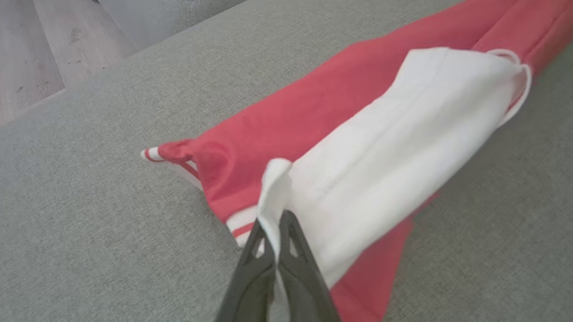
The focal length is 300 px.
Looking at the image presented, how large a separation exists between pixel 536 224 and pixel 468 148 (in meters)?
0.081

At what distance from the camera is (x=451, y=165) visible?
0.121 metres

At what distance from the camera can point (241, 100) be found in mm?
234

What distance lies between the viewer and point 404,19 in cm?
27.9

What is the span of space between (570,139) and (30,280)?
0.348 m

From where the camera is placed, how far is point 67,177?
8.16 inches

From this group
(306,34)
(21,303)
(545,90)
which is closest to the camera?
(21,303)

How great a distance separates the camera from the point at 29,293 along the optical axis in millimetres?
154

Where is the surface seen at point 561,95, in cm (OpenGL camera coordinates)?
(19.3, 4.6, -21.2)

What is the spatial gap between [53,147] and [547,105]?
1.222ft

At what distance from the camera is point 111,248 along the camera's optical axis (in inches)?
6.53

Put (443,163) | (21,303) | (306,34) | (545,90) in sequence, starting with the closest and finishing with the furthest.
1. (443,163)
2. (21,303)
3. (545,90)
4. (306,34)

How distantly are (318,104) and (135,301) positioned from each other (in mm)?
150

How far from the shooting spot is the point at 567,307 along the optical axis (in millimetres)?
135

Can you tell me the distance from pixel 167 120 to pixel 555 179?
26.3cm

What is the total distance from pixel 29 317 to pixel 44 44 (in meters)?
1.460

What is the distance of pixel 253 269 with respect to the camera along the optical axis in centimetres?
7.7

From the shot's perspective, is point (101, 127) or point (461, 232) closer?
point (461, 232)

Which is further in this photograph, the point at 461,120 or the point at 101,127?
the point at 101,127

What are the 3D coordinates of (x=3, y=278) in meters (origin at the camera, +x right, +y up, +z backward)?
(-0.175, -0.072, -0.162)

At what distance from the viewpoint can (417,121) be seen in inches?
4.84

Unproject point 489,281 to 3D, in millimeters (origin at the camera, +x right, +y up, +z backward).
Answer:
(102, -60, -143)

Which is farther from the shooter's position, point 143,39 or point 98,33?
point 98,33
